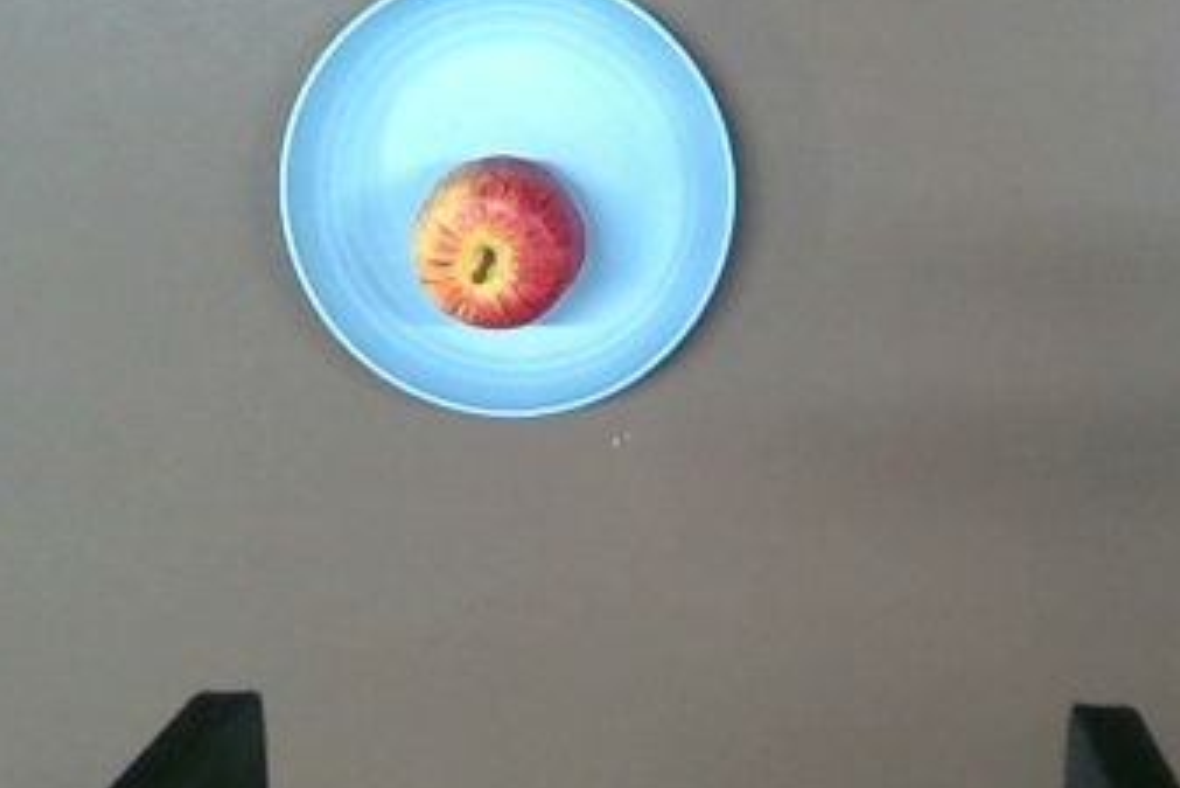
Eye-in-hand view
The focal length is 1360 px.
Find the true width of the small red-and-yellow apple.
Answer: About 7.0 cm, judging by the image.
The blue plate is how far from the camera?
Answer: Roughly 60.5 cm from the viewpoint.
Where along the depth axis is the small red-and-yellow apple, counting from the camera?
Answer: Its depth is about 56.1 cm.
